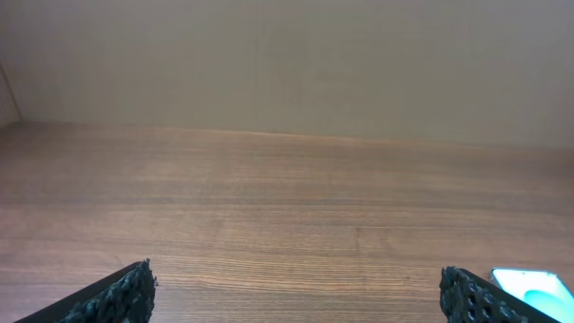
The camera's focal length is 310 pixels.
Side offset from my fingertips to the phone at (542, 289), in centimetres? Best guess: 24.0 centimetres right.
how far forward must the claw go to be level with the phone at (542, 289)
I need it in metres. Approx. 0.154 metres.
